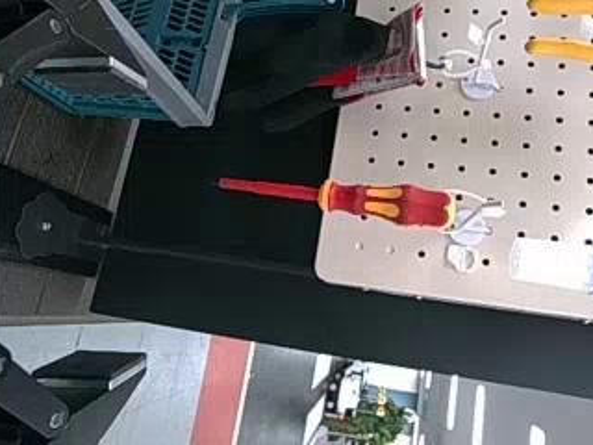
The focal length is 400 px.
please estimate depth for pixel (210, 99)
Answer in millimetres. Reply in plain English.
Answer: Pixel (210, 99) sits 393 millimetres from the camera.
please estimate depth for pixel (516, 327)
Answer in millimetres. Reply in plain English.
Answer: Pixel (516, 327) sits 369 millimetres from the camera.
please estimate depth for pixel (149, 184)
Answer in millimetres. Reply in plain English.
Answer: Pixel (149, 184) sits 495 millimetres from the camera.
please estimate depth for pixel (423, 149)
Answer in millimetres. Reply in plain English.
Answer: Pixel (423, 149) sits 384 millimetres from the camera.
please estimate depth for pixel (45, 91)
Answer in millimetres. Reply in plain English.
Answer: Pixel (45, 91) sits 386 millimetres from the camera.
